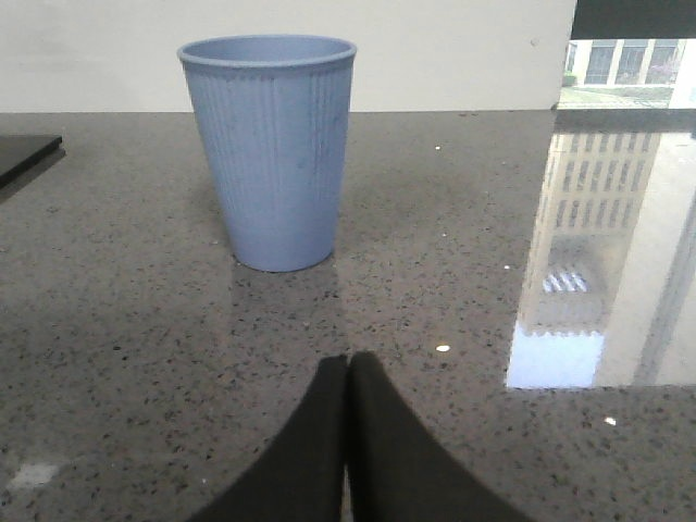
pixel (157, 476) observed depth:
17.2 centimetres
pixel (74, 203) depth (from camera):
35.7 centimetres
pixel (239, 314) z distance from camera:
24.7 centimetres
depth to pixel (262, 372):
21.3 centimetres
depth of pixel (377, 94):
55.2 centimetres
